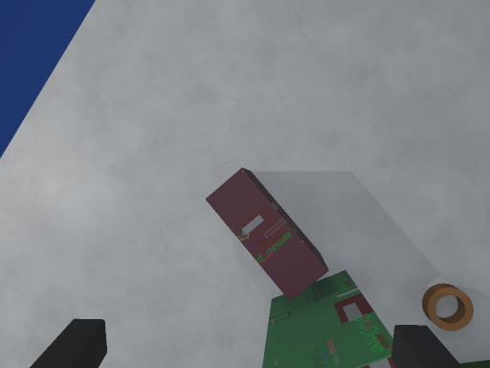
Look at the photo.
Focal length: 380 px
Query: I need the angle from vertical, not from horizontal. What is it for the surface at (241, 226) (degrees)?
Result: roughly 90 deg
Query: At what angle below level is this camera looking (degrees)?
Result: roughly 84 deg
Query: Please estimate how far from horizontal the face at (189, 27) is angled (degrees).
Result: roughly 0 deg
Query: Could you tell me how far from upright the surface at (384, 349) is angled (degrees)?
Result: roughly 0 deg
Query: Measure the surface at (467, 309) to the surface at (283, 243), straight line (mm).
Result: roughly 234 mm
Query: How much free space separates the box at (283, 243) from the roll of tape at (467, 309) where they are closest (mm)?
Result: roughly 130 mm
